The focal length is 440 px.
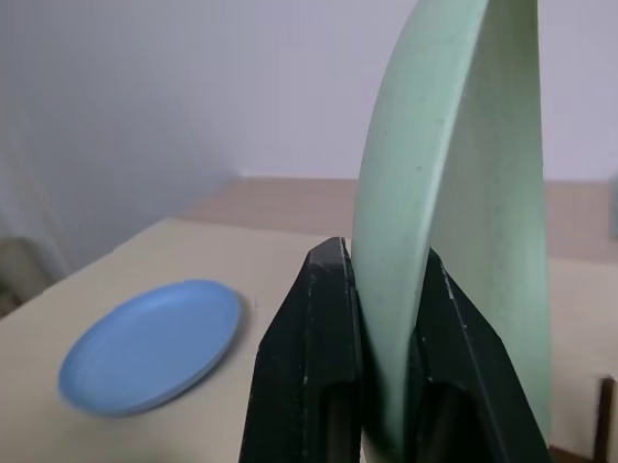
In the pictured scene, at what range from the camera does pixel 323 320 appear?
0.063 meters

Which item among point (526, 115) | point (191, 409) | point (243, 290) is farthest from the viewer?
point (243, 290)

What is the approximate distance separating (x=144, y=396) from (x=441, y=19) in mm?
435

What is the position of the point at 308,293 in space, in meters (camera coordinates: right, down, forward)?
(0.000, 0.010, 0.069)

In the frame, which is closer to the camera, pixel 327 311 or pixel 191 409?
pixel 327 311

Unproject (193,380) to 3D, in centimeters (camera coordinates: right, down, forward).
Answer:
(-10.7, 13.9, 41.0)

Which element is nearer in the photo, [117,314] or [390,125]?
[390,125]

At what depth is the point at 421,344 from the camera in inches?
2.34

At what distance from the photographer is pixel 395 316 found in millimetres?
62

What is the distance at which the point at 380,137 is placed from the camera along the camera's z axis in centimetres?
6.9

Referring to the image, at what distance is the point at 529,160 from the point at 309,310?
15.7cm

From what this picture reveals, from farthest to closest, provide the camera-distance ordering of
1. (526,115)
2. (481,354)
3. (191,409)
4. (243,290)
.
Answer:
(243,290), (191,409), (526,115), (481,354)

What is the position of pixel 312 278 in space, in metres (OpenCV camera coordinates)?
(0.001, 0.008, 0.072)

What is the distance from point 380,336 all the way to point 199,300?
49.0 cm

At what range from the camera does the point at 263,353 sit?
6.2 centimetres

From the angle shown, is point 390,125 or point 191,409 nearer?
point 390,125

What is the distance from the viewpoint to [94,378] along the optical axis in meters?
0.452

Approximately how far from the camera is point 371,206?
0.067 m

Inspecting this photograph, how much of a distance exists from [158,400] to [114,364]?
101mm

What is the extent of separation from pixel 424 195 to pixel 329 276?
21 millimetres

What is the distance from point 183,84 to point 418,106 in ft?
2.879

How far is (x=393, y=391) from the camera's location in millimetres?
62

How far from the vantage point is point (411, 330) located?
6.2 centimetres
